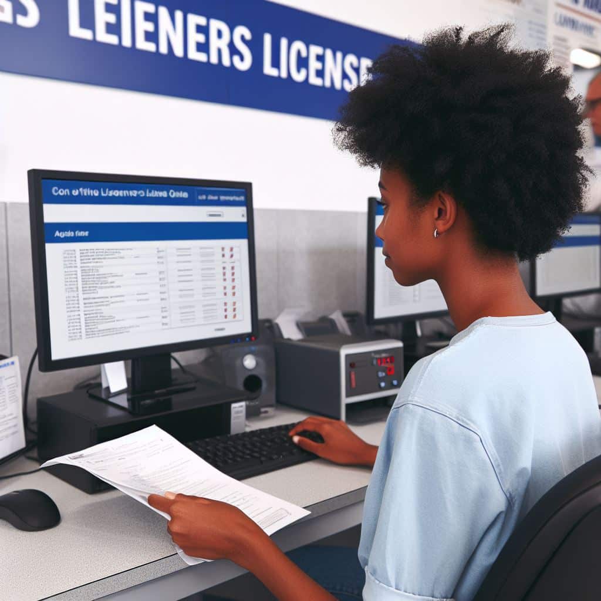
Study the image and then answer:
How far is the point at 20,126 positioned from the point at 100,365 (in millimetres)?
561

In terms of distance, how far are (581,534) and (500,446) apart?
111mm

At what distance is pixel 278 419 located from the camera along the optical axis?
62.6 inches

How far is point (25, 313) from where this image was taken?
57.4 inches

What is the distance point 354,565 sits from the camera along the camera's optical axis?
142cm

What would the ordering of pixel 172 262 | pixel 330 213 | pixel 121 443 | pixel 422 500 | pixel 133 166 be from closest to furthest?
pixel 422 500 < pixel 121 443 < pixel 172 262 < pixel 133 166 < pixel 330 213

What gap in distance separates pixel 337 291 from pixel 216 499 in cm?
117

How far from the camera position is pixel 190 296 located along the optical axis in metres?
1.41

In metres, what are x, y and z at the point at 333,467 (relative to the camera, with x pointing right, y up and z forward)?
(0.06, -0.31, 1.25)

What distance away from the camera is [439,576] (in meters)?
0.68

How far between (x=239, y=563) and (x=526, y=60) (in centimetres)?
74

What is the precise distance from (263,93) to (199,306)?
779 millimetres

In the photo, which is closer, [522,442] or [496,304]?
[522,442]

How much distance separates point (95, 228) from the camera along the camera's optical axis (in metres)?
1.25

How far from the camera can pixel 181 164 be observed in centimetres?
175

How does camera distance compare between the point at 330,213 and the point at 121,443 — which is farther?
the point at 330,213

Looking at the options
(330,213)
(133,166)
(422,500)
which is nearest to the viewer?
(422,500)

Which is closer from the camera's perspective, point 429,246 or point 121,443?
point 429,246

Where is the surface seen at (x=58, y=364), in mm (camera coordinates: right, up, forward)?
(-438, -115, 1204)

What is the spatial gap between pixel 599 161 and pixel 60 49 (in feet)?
8.23

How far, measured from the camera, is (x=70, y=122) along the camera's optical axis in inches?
60.8

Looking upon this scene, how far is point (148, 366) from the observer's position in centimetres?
138

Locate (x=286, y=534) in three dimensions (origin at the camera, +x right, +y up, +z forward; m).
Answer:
(-0.02, -0.36, 1.03)
